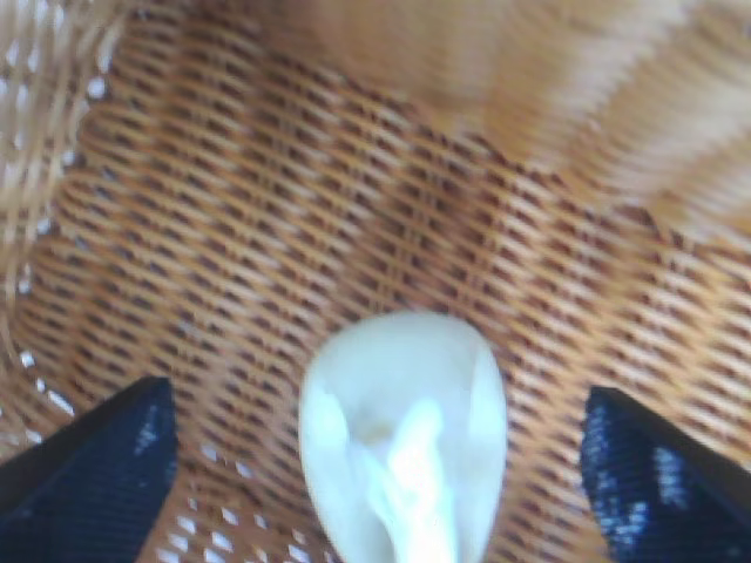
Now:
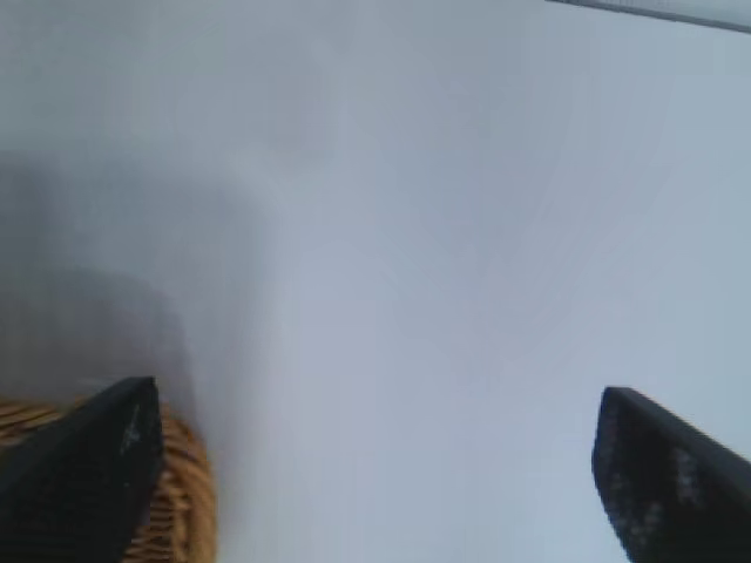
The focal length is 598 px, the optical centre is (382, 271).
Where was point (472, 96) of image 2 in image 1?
out of view
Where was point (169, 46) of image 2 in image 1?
out of view
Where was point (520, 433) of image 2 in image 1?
out of view
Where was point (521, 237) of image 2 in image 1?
out of view
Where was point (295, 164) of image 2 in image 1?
out of view
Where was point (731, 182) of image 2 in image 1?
out of view
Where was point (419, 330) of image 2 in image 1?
out of view
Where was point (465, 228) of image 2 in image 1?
out of view
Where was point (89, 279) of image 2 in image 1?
out of view
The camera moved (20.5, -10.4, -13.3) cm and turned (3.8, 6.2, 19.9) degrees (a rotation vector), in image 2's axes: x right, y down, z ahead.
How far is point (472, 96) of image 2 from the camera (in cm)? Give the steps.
In image 1: out of view, so can't triangulate
Estimated depth ≈ 30.0 cm
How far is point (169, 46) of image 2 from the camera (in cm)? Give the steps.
In image 1: out of view, so can't triangulate
Estimated depth ≈ 29.1 cm
